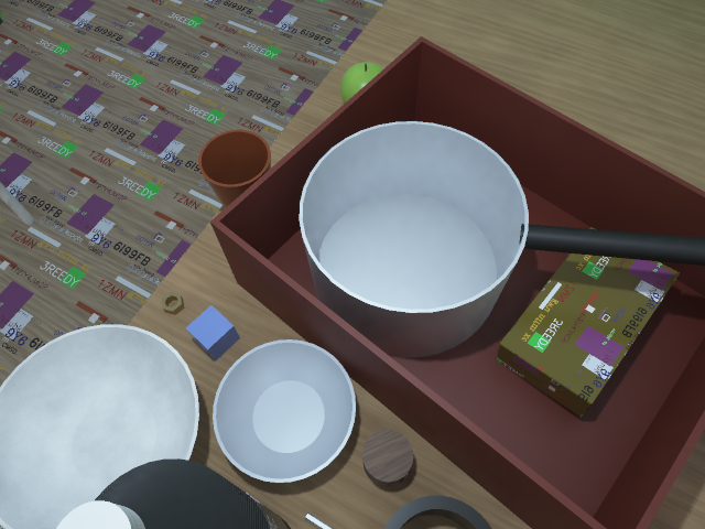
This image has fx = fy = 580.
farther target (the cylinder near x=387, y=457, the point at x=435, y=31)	The point at x=435, y=31
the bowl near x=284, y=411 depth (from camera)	21 in
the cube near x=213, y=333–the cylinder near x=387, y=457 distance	8 in
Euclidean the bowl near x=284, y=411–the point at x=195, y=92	64 in
